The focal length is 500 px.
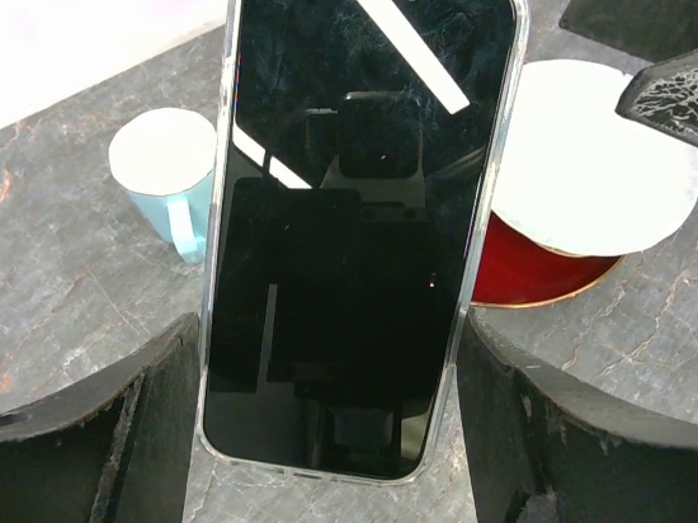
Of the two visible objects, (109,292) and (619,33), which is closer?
(619,33)

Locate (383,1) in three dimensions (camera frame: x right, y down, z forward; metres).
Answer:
(0.009, -0.064, 0.122)

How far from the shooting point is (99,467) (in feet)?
0.249

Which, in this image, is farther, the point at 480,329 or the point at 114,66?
the point at 114,66

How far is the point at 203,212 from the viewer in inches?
15.59

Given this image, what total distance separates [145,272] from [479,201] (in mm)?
386

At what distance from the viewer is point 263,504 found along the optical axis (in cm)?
36.7

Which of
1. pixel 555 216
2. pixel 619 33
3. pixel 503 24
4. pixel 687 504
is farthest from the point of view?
pixel 555 216

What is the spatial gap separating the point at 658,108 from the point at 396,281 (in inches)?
3.33

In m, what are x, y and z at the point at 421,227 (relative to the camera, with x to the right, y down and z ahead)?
(0.020, -0.009, 0.134)

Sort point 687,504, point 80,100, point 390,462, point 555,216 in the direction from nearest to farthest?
point 687,504, point 390,462, point 555,216, point 80,100

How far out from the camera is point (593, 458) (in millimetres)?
69

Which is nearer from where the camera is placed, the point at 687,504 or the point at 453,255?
the point at 687,504

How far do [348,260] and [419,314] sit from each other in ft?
0.082

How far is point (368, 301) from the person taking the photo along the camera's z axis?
139 millimetres

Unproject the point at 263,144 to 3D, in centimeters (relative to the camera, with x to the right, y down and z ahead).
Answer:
(-2.2, -3.1, 12.9)

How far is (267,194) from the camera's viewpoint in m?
0.132

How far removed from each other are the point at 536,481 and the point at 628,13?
7.72 inches

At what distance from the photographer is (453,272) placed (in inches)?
5.39

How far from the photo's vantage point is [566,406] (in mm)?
80

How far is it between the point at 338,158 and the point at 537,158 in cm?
39.6

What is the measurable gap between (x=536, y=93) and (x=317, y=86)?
0.421 meters

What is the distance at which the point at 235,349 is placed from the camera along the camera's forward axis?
14.3 cm
